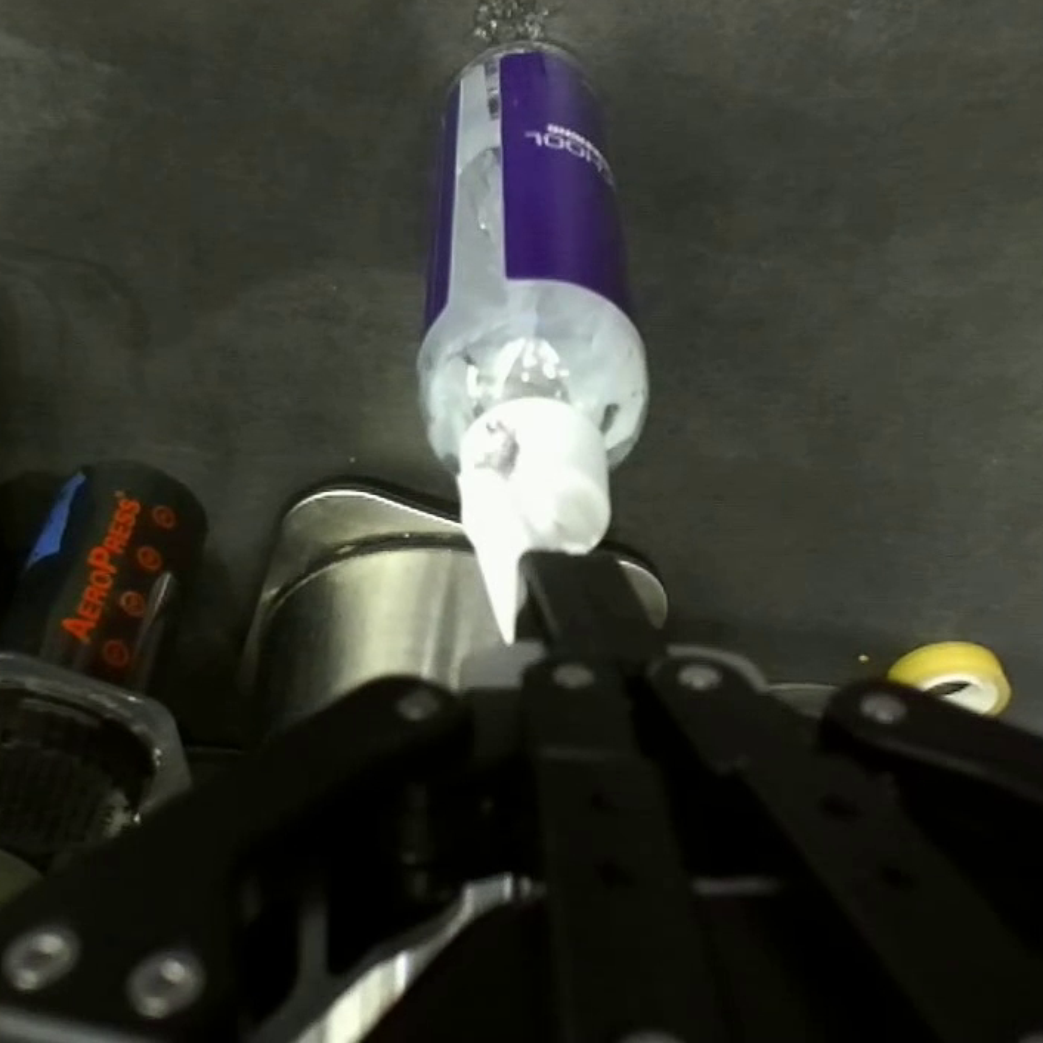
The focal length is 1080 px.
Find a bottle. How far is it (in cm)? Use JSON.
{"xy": [534, 368], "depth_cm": 20.0}
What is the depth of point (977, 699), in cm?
46.6
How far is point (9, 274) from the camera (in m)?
0.383
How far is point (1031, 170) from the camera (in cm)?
32.1
